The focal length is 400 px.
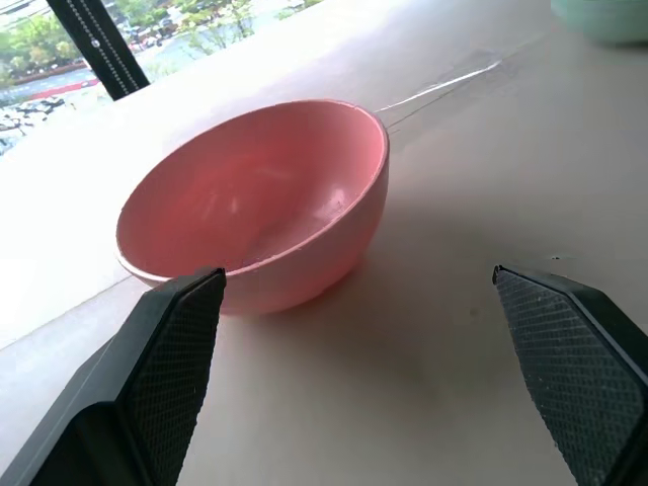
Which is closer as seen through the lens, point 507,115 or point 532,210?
point 532,210

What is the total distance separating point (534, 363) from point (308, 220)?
0.172 meters

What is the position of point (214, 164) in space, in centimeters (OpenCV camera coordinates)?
(-6.7, -4.9, 24.4)

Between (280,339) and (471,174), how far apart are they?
0.149 m

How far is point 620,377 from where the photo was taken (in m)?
0.061

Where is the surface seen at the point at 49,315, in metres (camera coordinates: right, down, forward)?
(-0.187, 0.048, 0.269)

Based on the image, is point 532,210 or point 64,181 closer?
point 532,210

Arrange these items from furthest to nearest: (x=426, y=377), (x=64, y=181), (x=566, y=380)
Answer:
(x=64, y=181) > (x=426, y=377) > (x=566, y=380)

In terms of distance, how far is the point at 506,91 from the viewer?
0.300 meters

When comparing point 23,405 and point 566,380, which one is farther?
point 23,405

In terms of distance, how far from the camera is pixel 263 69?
510mm

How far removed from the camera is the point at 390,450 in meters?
0.142

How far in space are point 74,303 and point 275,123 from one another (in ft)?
0.603

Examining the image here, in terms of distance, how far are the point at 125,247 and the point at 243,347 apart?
74 mm

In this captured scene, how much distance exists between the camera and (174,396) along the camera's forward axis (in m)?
0.070

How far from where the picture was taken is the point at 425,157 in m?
0.270

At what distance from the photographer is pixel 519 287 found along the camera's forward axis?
93mm

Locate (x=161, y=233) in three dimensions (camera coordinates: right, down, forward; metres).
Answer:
(-0.089, -0.006, 0.218)

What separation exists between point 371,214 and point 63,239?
1.017ft

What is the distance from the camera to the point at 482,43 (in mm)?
376

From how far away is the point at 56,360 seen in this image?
237 millimetres

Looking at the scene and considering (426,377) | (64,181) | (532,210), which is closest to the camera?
(426,377)

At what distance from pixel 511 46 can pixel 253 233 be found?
289 mm
